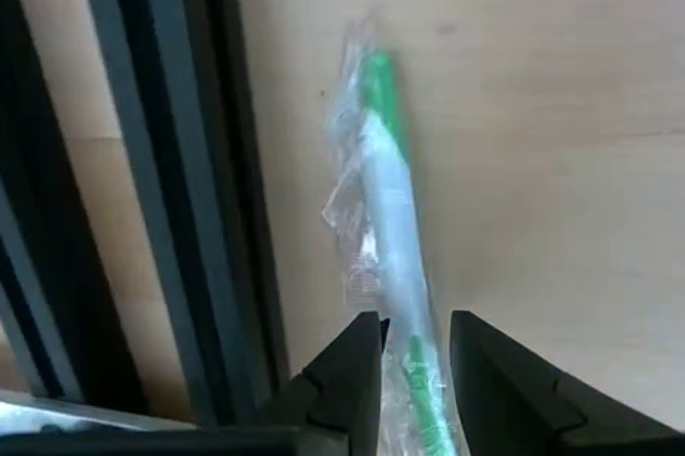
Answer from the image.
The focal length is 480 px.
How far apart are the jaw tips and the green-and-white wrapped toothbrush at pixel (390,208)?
0.028 m.
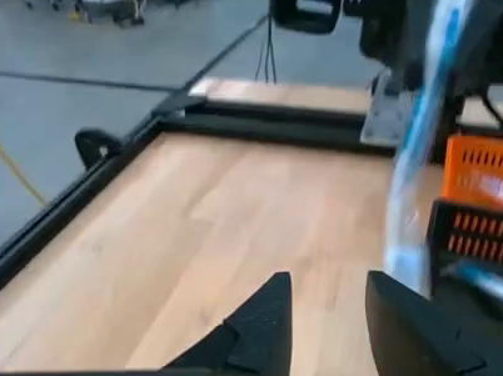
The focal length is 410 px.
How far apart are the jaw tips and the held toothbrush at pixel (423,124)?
0.066 m.
